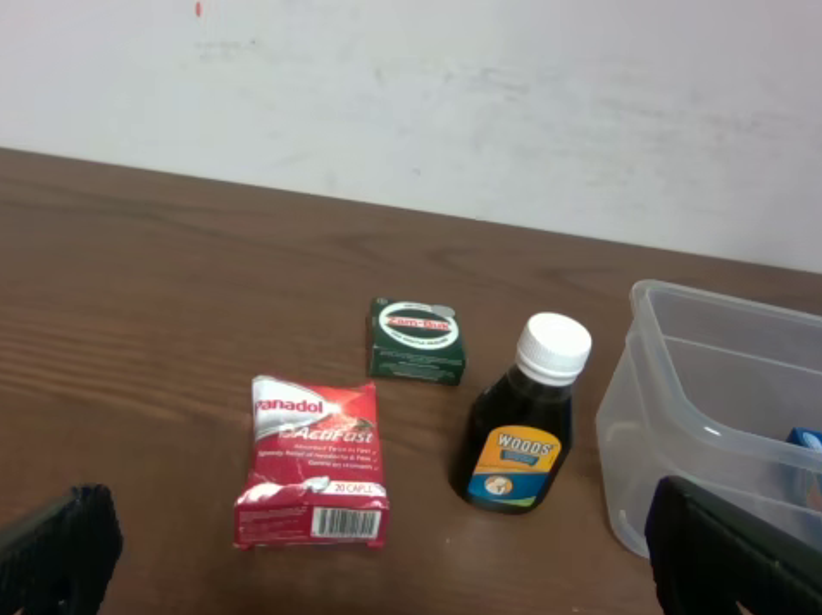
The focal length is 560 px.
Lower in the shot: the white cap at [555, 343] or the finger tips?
The finger tips.
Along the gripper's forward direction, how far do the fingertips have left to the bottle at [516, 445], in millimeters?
About 141 millimeters.
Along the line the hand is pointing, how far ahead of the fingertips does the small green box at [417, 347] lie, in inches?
About 9.8 inches.
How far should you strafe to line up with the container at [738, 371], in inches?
Right 9.2 inches.
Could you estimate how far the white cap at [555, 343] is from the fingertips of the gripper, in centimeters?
About 16.6 centimeters.
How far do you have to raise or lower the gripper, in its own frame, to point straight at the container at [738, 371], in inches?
Down 4.6 inches.
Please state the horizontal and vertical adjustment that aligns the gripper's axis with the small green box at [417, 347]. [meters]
Right 0.031 meters, down 0.111 meters.
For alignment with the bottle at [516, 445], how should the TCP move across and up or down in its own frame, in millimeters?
Right 70 millimeters, down 103 millimeters.
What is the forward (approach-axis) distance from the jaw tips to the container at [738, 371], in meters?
About 0.229 meters.
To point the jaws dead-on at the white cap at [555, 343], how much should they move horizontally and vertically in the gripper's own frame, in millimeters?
Right 80 millimeters, down 46 millimeters.
